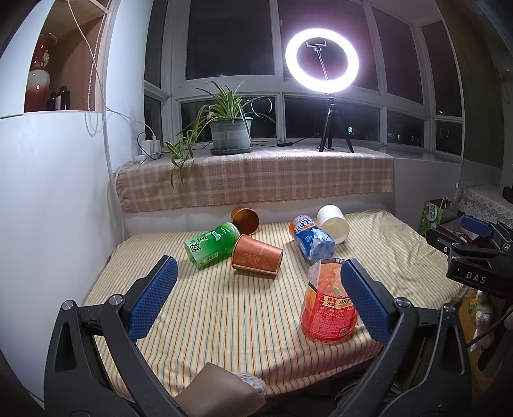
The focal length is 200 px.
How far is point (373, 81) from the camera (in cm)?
117.4
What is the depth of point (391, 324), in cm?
5.2
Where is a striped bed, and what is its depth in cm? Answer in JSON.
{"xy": [224, 314], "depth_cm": 27.0}
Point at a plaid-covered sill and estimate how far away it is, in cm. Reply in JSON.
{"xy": [256, 183], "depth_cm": 54.3}
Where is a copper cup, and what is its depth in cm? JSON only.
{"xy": [245, 220], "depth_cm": 52.0}
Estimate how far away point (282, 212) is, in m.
0.583
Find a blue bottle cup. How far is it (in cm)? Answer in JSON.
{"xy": [313, 242], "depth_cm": 36.0}
